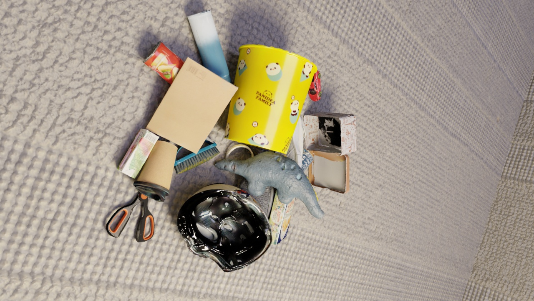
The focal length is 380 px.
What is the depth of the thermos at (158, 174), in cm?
98.1
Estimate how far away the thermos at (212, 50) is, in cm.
104.1
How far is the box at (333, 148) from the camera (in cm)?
130.9
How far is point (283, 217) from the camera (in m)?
1.218
